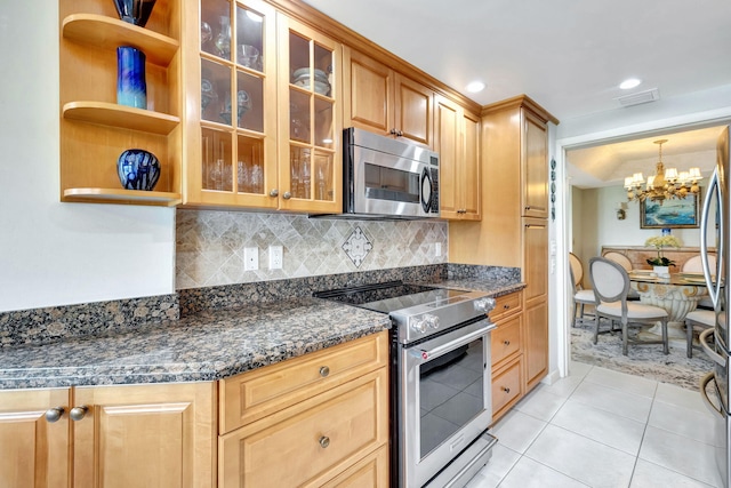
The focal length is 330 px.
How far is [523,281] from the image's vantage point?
8.11 ft

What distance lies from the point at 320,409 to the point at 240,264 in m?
0.82

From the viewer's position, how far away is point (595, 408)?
2482mm

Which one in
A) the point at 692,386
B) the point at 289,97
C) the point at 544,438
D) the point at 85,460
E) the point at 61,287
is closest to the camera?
the point at 85,460

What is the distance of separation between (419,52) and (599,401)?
2.83 m

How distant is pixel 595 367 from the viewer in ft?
10.6

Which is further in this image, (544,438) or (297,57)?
(544,438)

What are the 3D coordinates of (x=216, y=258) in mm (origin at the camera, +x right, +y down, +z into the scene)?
(-705, 70, 1581)

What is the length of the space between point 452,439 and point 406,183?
53.8 inches

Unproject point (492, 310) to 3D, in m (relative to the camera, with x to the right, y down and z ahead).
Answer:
(0.80, 0.42, 2.10)

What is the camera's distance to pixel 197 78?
122cm

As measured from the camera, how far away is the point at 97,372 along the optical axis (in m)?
0.88

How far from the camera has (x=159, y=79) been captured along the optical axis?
134 cm

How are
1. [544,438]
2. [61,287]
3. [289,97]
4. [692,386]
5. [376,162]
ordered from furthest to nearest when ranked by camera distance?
[692,386] > [544,438] > [376,162] > [289,97] > [61,287]

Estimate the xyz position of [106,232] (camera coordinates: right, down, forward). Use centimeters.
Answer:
(-95, -4, 123)

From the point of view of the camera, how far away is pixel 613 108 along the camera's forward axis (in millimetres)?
2607

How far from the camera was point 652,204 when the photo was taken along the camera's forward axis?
5996 millimetres

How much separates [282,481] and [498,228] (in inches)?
86.0

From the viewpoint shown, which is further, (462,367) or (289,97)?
(462,367)

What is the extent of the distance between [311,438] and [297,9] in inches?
68.6

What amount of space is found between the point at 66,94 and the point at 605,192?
7.98 metres

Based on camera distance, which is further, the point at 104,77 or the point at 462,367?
the point at 462,367

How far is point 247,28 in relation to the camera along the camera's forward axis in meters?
1.36
